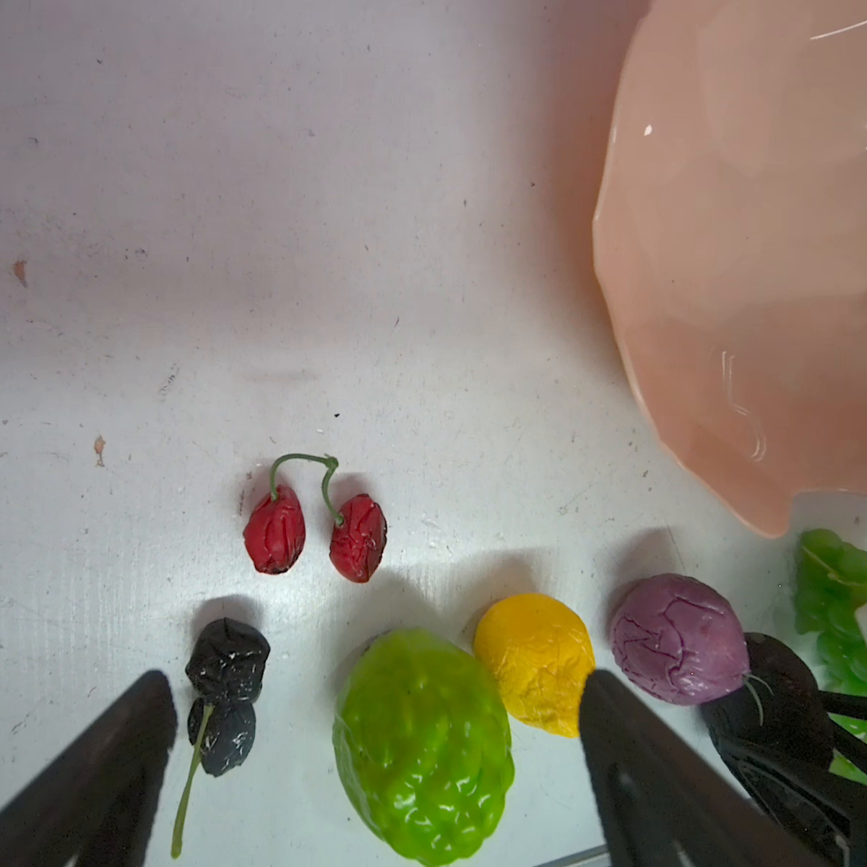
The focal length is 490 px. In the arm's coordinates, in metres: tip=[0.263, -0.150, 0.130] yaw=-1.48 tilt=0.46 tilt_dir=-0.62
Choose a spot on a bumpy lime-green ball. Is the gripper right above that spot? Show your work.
Bumpy lime-green ball: pixel (422, 727)
Where the gripper would land: (288, 536)
Offset right in the picture ≈ 0.043 m
Offset up in the picture ≈ -0.063 m
Picture right, in the arm's axes = (cos(yaw), sin(yaw)) = (cos(-1.48), sin(-1.48)) = (0.091, -0.996)
Picture up, in the arm's axes = (-sin(yaw), cos(yaw)) = (0.996, 0.091)
Move = offset right × picture right + offset up × picture up = 0.043 × (0.091, -0.996) + (-0.063) × (0.996, 0.091) = (-0.059, -0.049) m
Goal = tip + move = (0.263, -0.150) + (-0.059, -0.049) = (0.204, -0.199) m
Distance to move = √((-0.059)² + (-0.049)²) = 0.077 m
Lined up (within 0.02 m)? 0.077 ≥ 0.02, so no
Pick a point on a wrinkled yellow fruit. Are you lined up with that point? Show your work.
Wrinkled yellow fruit: pixel (532, 645)
Where the gripper would land: (288, 536)
Offset right in the picture ≈ 0.104 m
Offset up in the picture ≈ -0.054 m
Picture right, in the arm's axes = (cos(yaw), sin(yaw)) = (cos(-1.48), sin(-1.48)) = (0.091, -0.996)
Picture up, in the arm's axes = (-sin(yaw), cos(yaw)) = (0.996, 0.091)
Move = offset right × picture right + offset up × picture up = 0.104 × (0.091, -0.996) + (-0.054) × (0.996, 0.091) = (-0.044, -0.108) m
Goal = tip + move = (0.263, -0.150) + (-0.044, -0.108) = (0.219, -0.258) m
Distance to move = √((-0.044)² + (-0.108)²) = 0.117 m
Lined up (within 0.02 m)? 0.117 ≥ 0.02, so no
